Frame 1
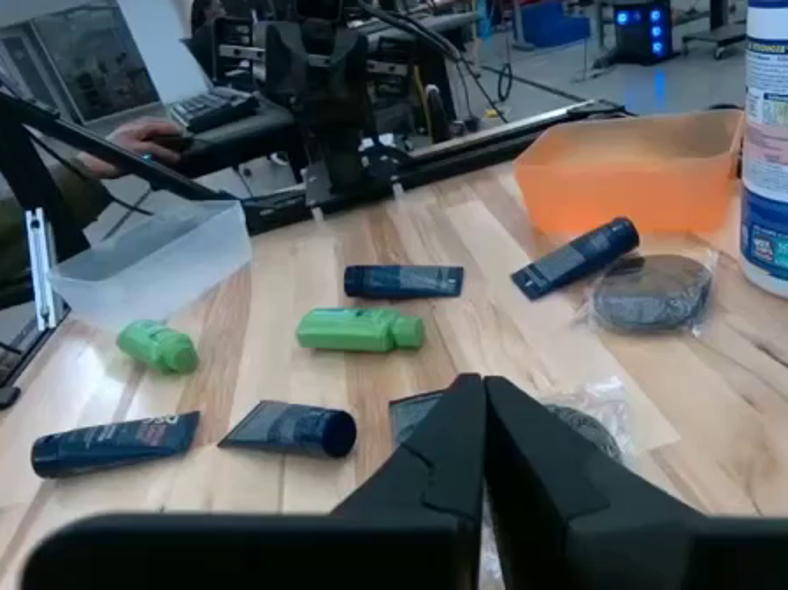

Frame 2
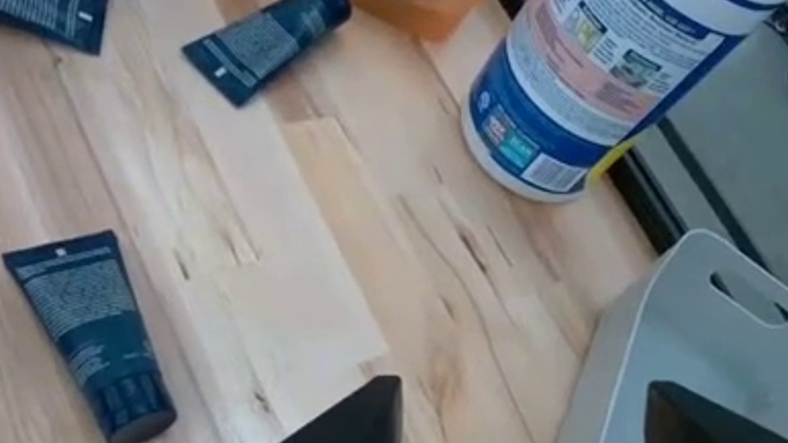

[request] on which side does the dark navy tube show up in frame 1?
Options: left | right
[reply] left
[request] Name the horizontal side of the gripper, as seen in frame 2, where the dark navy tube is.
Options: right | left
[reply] left
